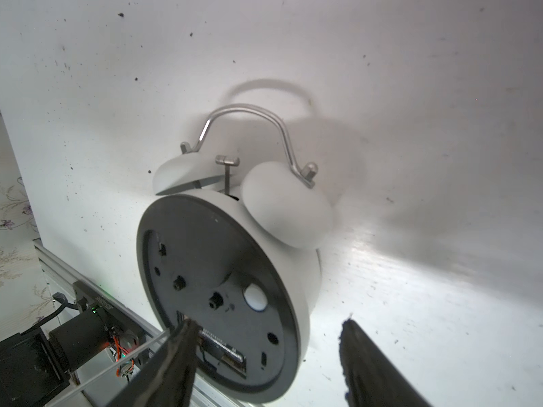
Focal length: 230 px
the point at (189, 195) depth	0.109 metres
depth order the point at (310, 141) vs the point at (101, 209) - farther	the point at (101, 209)
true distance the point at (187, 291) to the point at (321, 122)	0.117 metres
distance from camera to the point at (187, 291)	0.132 metres
